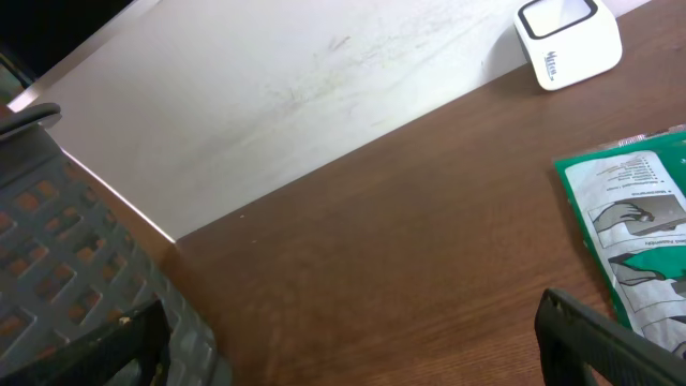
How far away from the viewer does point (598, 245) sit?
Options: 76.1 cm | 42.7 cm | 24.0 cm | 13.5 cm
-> 24.0 cm
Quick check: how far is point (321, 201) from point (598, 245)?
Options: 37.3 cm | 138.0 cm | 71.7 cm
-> 37.3 cm
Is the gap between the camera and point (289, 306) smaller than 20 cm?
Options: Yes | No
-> No
